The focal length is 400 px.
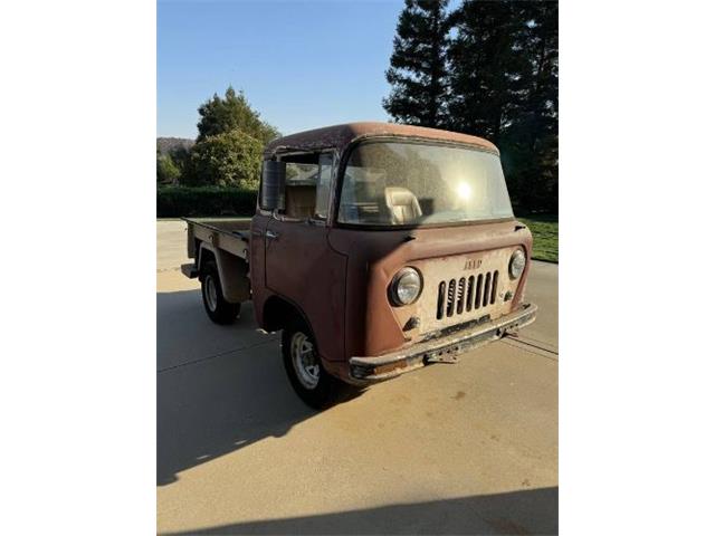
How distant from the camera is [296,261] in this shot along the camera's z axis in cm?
297

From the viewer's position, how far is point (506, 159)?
18.9 m

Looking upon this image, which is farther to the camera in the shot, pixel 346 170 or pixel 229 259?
pixel 229 259

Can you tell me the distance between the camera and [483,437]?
9.57 ft

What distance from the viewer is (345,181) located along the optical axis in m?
2.67

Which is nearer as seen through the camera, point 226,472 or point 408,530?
point 408,530

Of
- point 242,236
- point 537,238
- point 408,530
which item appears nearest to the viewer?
point 408,530

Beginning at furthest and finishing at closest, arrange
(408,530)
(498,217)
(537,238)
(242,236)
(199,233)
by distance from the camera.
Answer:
(537,238) > (199,233) > (242,236) > (498,217) > (408,530)

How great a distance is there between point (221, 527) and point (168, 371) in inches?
84.5

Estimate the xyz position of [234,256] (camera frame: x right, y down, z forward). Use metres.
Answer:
(-1.47, -0.14, 4.74)

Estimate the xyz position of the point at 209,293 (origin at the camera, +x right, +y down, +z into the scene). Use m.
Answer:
(-2.03, 0.34, 5.46)

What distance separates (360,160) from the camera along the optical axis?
2668mm

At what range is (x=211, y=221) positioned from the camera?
240 inches

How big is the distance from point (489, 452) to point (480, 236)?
1.52 meters

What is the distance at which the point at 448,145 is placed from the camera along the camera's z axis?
3.13 m

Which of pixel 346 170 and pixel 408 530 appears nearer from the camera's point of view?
pixel 408 530

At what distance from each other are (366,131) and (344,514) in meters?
2.36

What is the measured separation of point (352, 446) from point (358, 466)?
0.20 m

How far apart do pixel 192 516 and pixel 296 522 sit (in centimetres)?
60

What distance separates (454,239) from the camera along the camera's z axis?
8.95ft

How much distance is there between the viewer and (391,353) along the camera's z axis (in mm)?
2514

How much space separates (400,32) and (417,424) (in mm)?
24328

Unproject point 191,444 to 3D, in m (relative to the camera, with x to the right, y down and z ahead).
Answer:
(-1.19, 1.27, 2.86)
